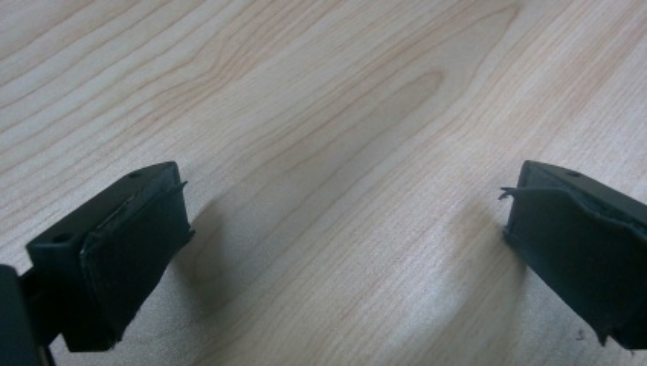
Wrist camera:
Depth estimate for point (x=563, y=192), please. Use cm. That's 6.8 cm.
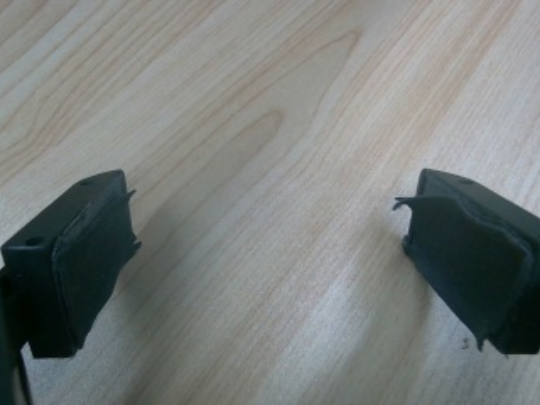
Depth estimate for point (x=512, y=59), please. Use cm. That's 13.9 cm.
